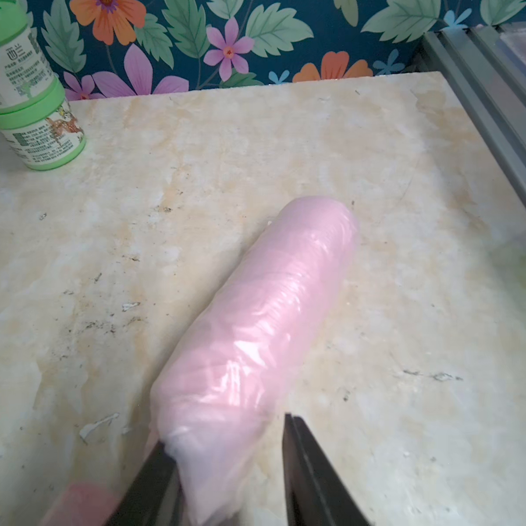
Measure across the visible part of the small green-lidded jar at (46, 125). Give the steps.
True span ≈ 5.8 cm
Edges: (9, 143), (72, 114)
Apparent span = sqrt((72 - 9)^2 + (143 - 114)^2) = 69 px
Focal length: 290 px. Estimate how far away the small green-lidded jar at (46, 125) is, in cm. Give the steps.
Distance = focal length * true span / apparent span = 290 * 5.8 / 69 = 24.4 cm
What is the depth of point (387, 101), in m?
0.293
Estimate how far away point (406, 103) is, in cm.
29.0
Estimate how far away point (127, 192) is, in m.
0.253
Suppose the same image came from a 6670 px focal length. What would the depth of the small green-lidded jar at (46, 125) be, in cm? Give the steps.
Distance = focal length * true span / apparent span = 6670 * 5.8 / 69 = 560.7 cm
